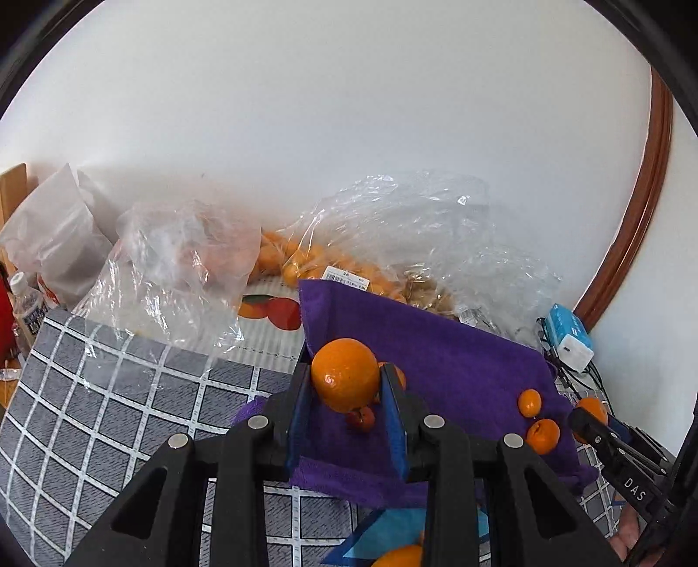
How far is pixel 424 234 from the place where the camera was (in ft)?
1.18

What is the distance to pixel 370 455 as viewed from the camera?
187 millimetres

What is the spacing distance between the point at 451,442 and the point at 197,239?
0.28 metres

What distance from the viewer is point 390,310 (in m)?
0.30

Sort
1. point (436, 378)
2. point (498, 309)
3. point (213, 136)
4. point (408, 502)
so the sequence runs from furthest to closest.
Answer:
point (498, 309), point (213, 136), point (436, 378), point (408, 502)

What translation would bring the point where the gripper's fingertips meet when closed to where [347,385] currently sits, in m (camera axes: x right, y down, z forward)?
(0.002, -0.002, -0.027)

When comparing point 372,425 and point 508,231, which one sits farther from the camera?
point 508,231

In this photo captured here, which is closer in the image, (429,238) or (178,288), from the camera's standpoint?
(178,288)

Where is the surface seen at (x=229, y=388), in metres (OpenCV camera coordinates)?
(-0.094, 0.071, 0.198)

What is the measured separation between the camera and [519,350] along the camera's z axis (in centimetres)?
31.1

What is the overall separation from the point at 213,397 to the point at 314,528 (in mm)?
127

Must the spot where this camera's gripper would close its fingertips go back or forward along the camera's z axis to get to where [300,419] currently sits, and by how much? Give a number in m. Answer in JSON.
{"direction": "back", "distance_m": 0.045}

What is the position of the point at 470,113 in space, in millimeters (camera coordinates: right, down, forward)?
(185, -278, 291)

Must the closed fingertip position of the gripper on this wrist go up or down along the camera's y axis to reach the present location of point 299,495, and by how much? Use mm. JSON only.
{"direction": "down", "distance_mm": 101}

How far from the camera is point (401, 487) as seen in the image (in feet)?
0.47

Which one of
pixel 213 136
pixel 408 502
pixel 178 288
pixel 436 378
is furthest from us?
pixel 213 136

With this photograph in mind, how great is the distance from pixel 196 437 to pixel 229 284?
14.1 centimetres

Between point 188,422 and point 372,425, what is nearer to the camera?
point 188,422

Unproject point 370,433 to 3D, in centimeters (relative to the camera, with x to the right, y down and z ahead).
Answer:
(2.1, 10.8, 20.3)

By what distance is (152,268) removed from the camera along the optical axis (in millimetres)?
215

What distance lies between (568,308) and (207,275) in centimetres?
75.0

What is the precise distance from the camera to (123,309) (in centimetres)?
19.1

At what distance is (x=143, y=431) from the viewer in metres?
0.14

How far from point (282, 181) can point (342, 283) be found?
179mm

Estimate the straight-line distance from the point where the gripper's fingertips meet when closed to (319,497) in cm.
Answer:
10.8

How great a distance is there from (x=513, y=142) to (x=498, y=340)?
0.31 m

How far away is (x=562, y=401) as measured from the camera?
239 mm
